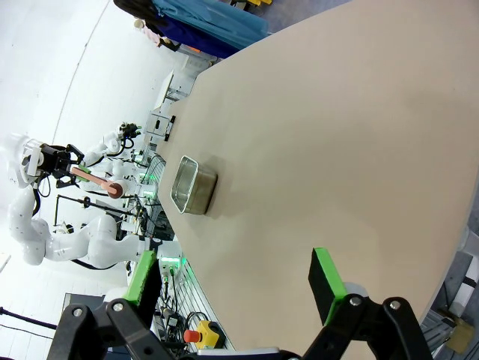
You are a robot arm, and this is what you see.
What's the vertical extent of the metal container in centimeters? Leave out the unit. 5.7
